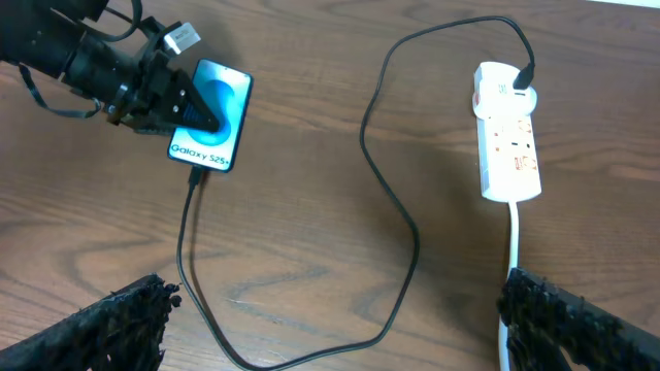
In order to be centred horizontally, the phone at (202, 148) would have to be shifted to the right.
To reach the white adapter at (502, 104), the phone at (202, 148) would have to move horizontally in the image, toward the right.
